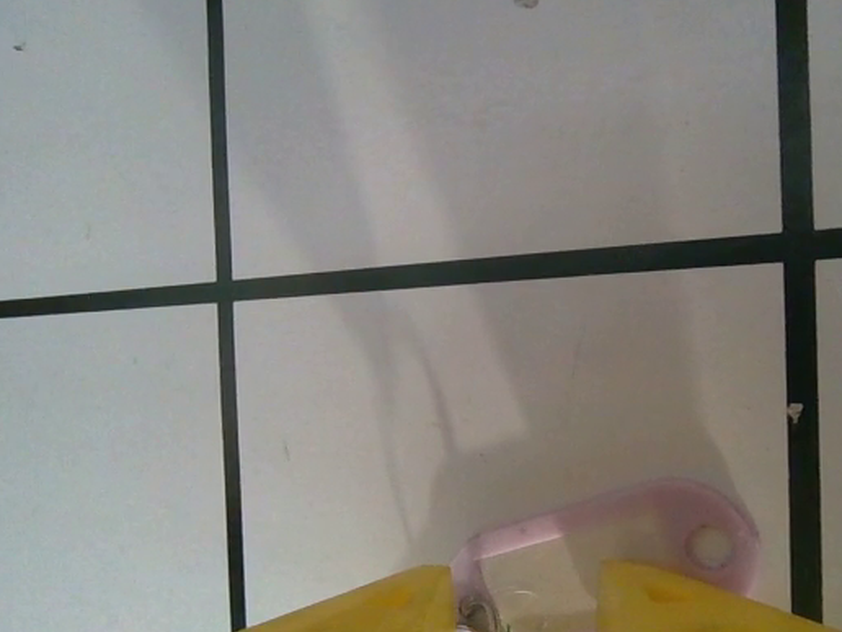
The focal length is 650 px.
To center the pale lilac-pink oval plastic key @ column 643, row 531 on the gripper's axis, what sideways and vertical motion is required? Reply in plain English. Go 0.7 inches right and 0.3 inches up.
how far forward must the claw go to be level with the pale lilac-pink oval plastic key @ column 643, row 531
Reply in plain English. It's 0.2 inches.
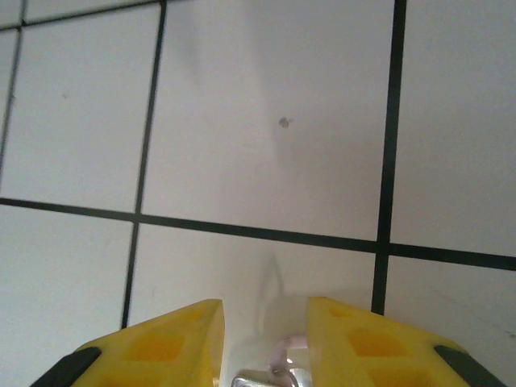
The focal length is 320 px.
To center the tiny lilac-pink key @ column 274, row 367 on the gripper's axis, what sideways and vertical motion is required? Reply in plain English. Go 0.1 inches right and 1.2 inches down.
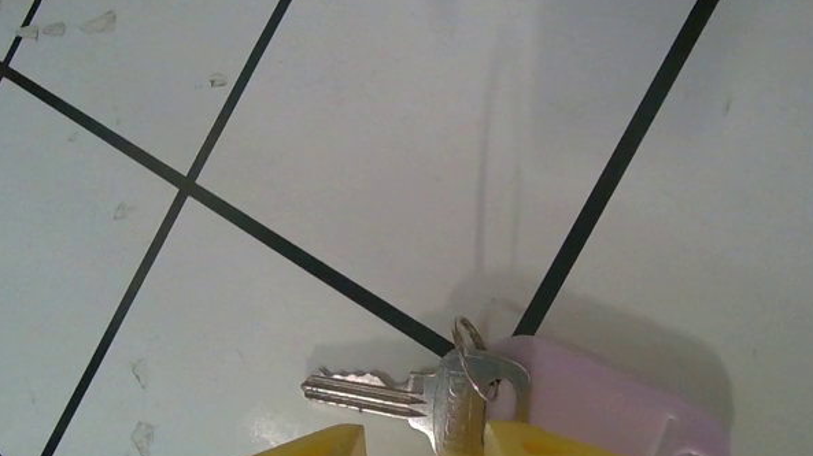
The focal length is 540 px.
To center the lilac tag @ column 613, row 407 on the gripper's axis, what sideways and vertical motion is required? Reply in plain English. Go 1.4 inches right and 0.0 inches up.
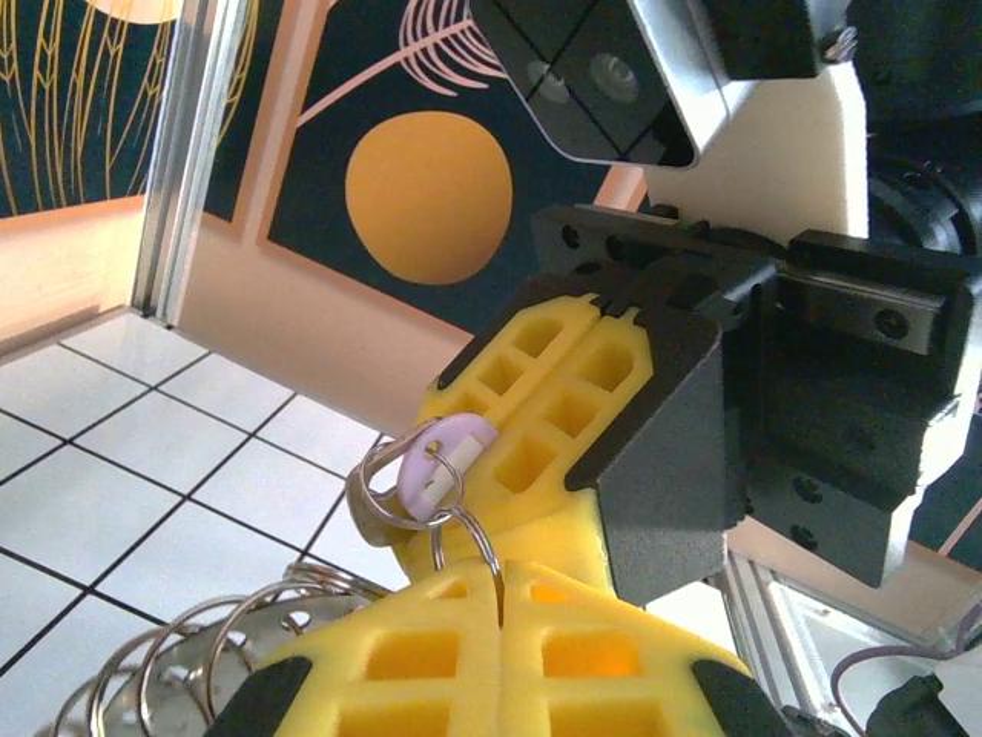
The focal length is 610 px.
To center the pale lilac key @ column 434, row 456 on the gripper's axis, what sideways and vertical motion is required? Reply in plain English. Go 0.4 inches left and 0.4 inches up.
